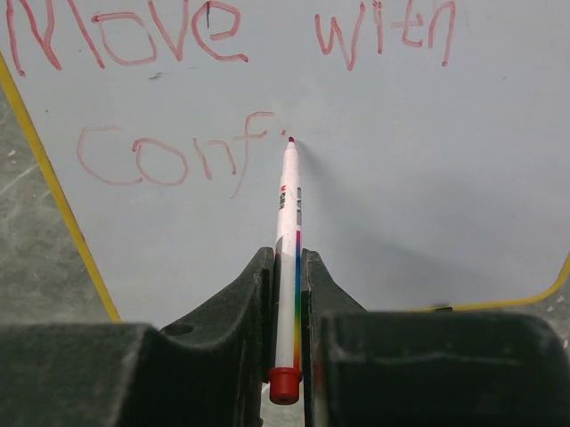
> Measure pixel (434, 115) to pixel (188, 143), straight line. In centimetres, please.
13.7 cm
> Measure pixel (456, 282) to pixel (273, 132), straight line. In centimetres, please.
18.1 cm
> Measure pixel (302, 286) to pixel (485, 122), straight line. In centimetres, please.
15.9 cm
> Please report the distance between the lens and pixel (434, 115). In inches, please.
8.2 in
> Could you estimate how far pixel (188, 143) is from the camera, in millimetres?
217 mm
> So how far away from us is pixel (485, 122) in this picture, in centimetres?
21.2 cm
